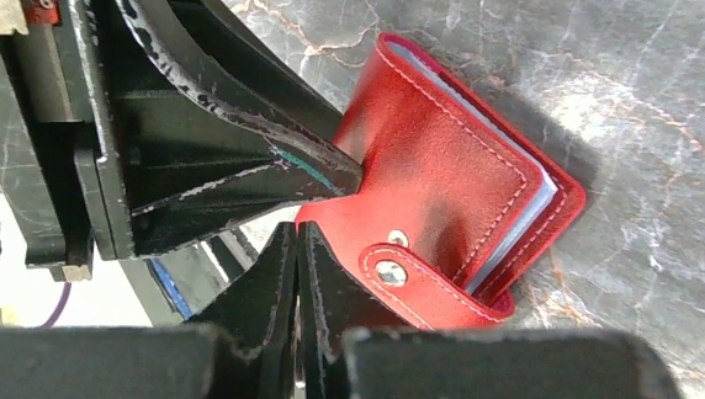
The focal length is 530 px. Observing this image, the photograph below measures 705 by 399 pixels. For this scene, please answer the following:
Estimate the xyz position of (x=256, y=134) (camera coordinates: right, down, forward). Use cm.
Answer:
(-2.7, -1.8, 14.7)

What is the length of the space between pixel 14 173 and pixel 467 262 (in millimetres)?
121

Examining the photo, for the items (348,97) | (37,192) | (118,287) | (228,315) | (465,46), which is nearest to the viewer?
(228,315)

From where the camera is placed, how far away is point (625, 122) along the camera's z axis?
137 millimetres

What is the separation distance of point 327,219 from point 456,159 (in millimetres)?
61

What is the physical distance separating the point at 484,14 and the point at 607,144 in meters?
0.050

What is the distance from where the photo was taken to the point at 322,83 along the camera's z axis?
0.212 m

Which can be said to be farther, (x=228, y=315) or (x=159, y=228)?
(x=159, y=228)

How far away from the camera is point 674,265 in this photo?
13.6cm

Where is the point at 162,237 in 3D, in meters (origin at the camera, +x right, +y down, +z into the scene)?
(-0.058, 0.011, 0.159)

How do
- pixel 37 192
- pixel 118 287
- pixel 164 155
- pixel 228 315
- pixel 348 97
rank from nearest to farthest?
1. pixel 228 315
2. pixel 37 192
3. pixel 164 155
4. pixel 348 97
5. pixel 118 287

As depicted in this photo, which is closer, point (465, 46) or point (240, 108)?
point (240, 108)

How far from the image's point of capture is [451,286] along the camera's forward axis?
15.9 cm

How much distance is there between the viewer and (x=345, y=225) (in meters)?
0.192

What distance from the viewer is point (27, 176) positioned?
11.5 cm

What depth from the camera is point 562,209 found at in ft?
0.474

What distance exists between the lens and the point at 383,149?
0.174m

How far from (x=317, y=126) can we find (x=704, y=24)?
0.362ft

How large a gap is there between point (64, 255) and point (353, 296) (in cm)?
8.9

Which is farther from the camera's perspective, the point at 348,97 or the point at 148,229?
the point at 348,97

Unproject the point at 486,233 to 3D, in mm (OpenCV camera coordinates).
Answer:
(37, 9, 154)

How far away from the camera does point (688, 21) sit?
0.123 metres

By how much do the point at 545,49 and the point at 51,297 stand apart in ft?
2.197
